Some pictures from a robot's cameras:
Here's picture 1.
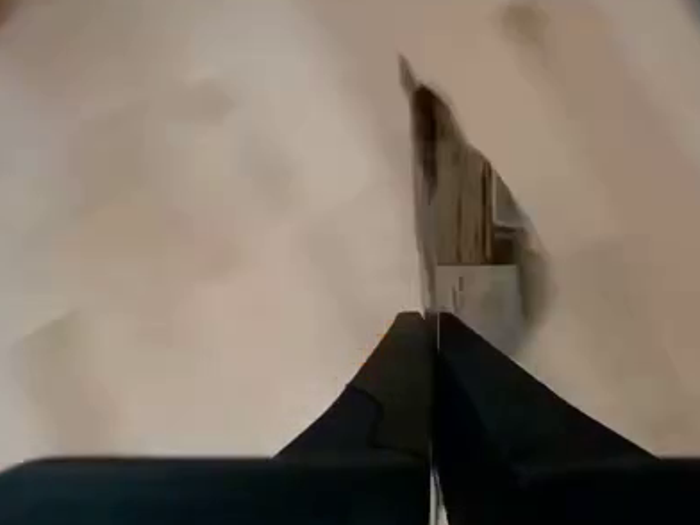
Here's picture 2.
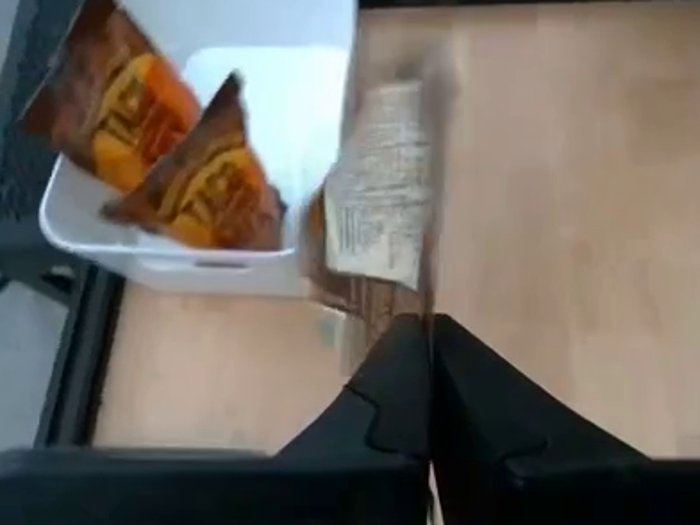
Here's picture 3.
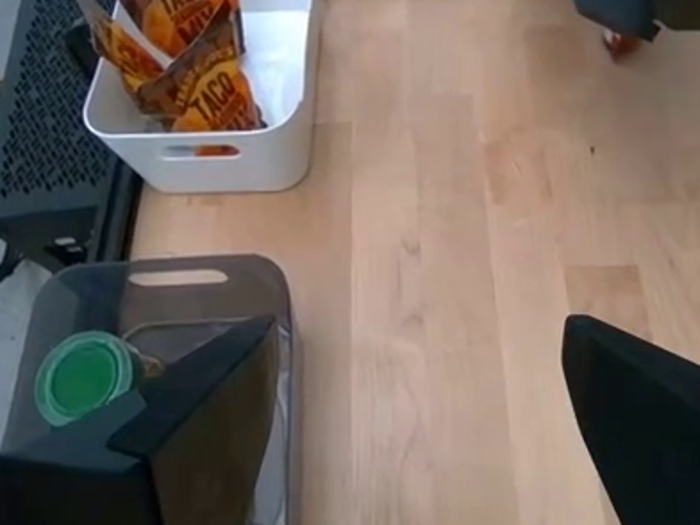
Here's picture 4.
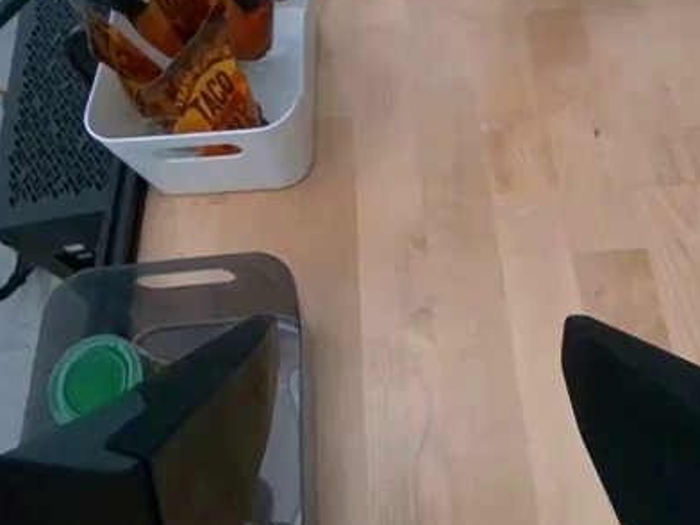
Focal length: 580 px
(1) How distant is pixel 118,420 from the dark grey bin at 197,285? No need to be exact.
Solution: 280 mm
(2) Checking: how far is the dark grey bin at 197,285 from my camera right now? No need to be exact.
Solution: 340 mm
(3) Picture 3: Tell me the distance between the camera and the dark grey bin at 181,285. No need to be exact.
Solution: 339 mm
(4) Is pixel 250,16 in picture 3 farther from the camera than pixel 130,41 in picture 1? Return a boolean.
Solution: true
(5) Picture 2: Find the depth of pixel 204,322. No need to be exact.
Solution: 330 mm
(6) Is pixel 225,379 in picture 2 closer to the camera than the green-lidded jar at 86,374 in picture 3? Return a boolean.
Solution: false
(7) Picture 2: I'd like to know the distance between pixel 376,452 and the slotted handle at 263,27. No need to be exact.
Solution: 366 mm
